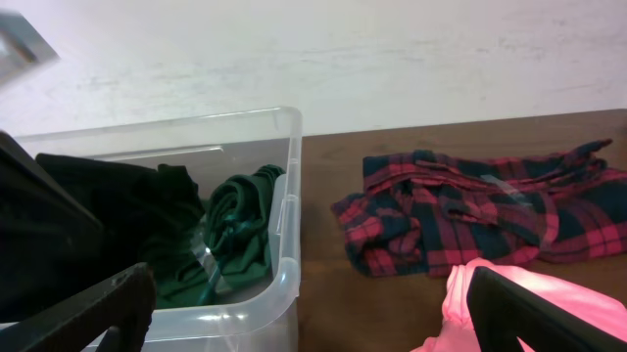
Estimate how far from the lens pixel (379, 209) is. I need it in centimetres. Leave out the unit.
33.3
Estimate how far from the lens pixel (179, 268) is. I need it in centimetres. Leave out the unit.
28.1
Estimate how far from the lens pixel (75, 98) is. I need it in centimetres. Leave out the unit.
60.8
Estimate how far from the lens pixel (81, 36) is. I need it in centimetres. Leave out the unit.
55.4
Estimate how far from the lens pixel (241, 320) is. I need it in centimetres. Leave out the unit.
15.0
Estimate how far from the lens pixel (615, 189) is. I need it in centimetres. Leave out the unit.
31.6
